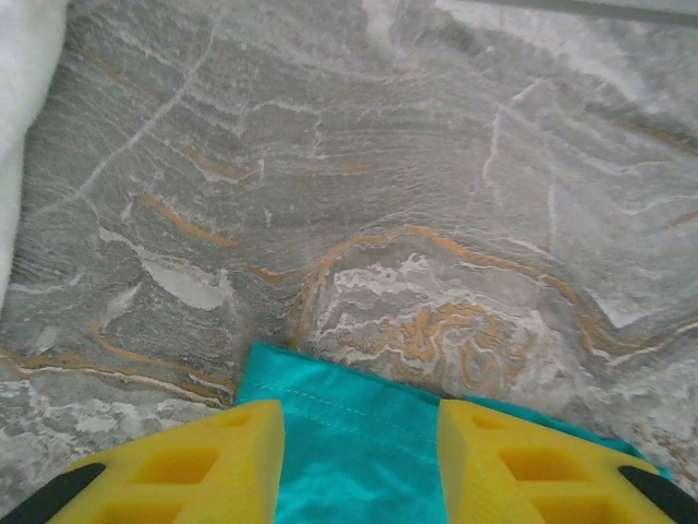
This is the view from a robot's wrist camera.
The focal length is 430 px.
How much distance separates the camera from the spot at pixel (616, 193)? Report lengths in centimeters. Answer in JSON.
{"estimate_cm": 16.9}

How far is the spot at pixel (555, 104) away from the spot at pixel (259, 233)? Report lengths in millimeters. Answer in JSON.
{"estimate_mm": 124}

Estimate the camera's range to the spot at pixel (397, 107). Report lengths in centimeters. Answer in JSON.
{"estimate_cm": 15.1}

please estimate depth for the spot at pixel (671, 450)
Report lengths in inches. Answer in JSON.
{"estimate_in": 6.7}

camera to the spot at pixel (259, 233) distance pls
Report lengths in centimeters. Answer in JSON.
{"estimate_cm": 13.9}

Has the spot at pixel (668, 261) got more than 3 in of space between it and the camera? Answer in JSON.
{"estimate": true}

